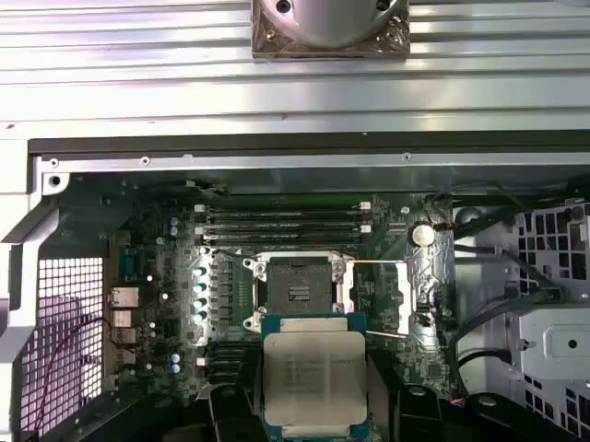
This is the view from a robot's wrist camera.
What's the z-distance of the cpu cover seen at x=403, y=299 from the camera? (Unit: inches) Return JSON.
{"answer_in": 13.1}
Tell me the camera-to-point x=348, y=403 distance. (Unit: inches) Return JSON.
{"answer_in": 5.9}
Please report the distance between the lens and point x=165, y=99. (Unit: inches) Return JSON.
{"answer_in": 14.5}
